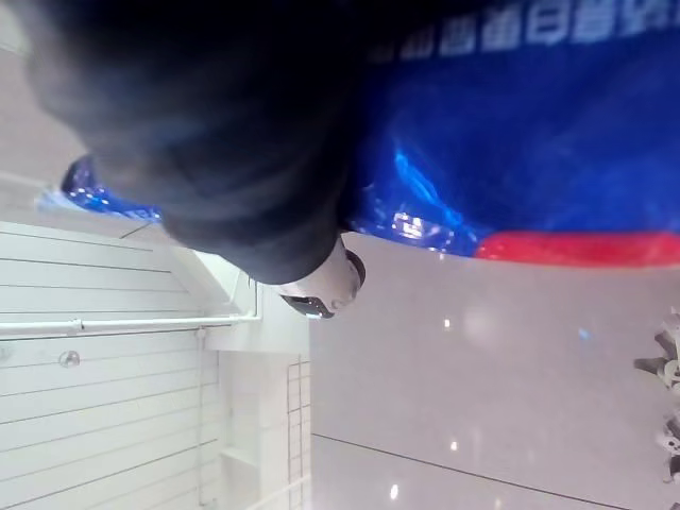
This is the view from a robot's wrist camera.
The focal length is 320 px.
Q1. Length of the straight line joining the tube at [530, 137] and the spot at [641, 224]?
A1. Around 2.2 cm.

Q2. Find the distance between the spot at [181, 49] and the camera.
A2. Around 3.6 cm.

Q3. How far back from the lens is the tube at [530, 137]?
A3. Around 5.6 cm.

